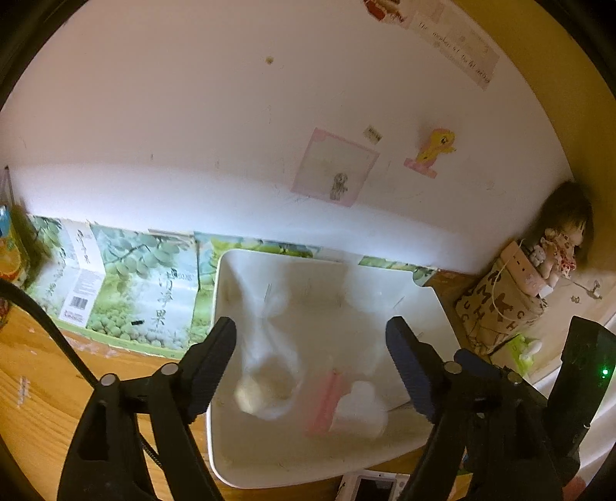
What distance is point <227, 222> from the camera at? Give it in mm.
It's 242 millimetres away.

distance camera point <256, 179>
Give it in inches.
I'd estimate 8.4 inches.

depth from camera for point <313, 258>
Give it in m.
It's 0.299 metres away.

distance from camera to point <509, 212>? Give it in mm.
Roughly 294 millimetres from the viewpoint.

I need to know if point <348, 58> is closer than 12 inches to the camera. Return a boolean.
True

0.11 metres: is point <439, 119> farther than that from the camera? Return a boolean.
True

